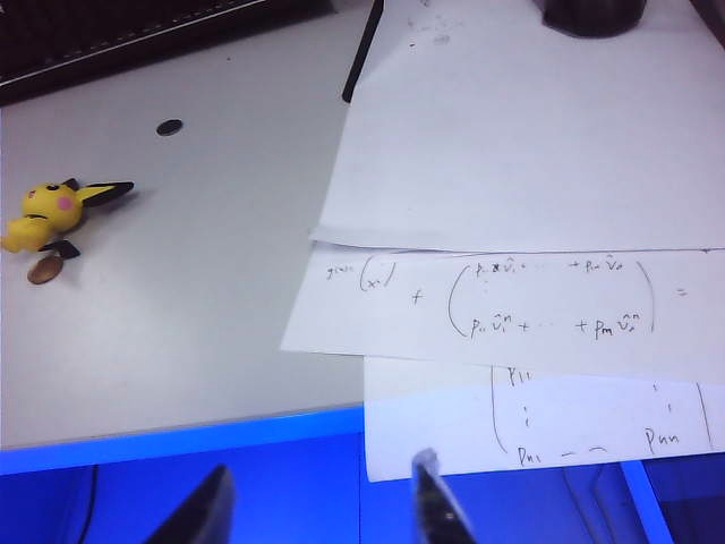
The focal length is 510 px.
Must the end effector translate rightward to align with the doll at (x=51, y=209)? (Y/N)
N

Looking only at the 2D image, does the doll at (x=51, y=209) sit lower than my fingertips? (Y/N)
N.

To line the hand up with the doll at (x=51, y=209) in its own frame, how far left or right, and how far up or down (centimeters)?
Shift 18.0 cm left and 4.5 cm down.

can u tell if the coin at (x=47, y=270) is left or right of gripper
Left, as far as I can tell.

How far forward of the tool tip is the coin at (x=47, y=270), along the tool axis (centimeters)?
Roughly 18.8 cm ahead of the tips.

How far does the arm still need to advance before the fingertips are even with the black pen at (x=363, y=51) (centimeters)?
About 37.0 cm, forward only.

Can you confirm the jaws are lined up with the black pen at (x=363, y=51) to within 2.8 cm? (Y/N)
Y

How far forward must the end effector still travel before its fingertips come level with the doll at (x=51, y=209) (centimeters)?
21.0 cm ahead.

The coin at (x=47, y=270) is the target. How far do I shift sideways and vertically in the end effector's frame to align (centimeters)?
Move the gripper 18.0 cm left and 7.4 cm down.

